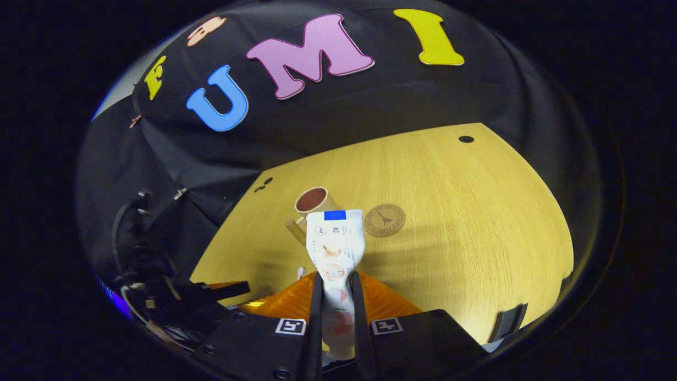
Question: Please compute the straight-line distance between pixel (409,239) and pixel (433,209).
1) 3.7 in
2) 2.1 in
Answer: 1) 3.7 in

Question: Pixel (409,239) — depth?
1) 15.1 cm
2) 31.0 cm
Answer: 2) 31.0 cm

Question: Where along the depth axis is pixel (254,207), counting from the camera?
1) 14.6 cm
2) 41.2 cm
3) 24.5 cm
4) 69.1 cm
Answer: 4) 69.1 cm

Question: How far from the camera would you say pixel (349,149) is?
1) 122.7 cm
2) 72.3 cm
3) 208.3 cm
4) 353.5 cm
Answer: 2) 72.3 cm

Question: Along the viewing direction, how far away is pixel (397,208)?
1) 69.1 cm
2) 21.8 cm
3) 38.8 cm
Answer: 3) 38.8 cm

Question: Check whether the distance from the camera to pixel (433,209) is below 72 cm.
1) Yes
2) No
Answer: 1) Yes

